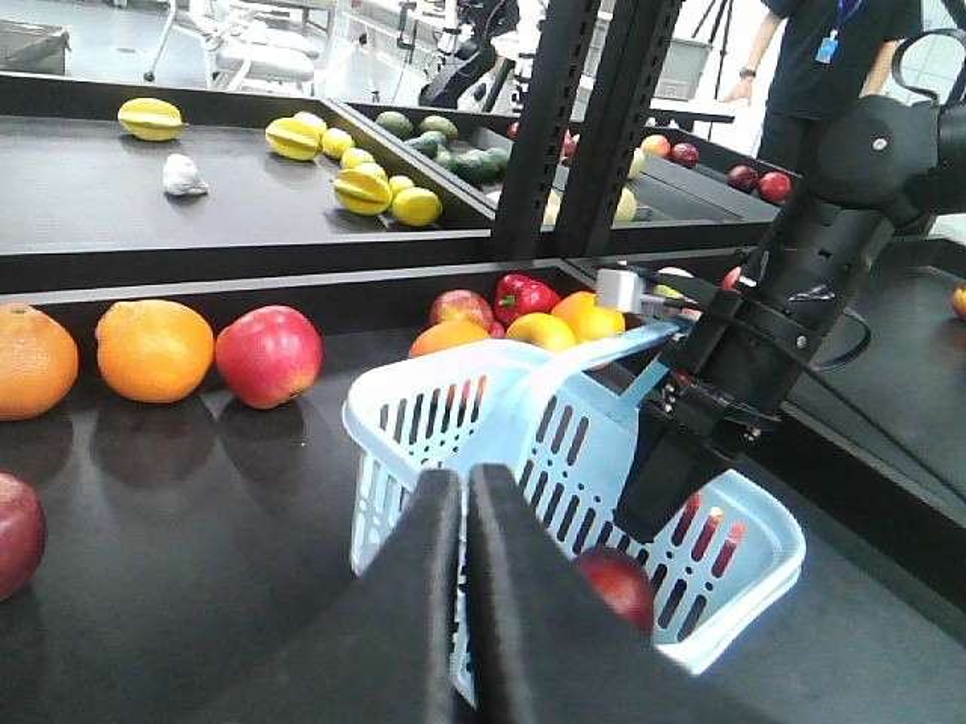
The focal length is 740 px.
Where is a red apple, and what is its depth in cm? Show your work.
Location: (269, 350)
Edges: (227, 381), (315, 329)
Apparent span = sqrt((315 - 227)^2 + (381 - 329)^2) = 102 px
True span ≈ 9.2 cm
Distance = focal length * true span / apparent span = 740 * 9.2 / 102 = 66.7 cm
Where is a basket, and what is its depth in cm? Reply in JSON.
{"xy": [504, 400], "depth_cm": 38.8}
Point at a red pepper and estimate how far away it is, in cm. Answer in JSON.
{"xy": [521, 294], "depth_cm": 94.2}
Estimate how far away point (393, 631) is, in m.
0.071
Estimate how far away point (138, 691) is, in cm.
44.0
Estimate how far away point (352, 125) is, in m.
1.471
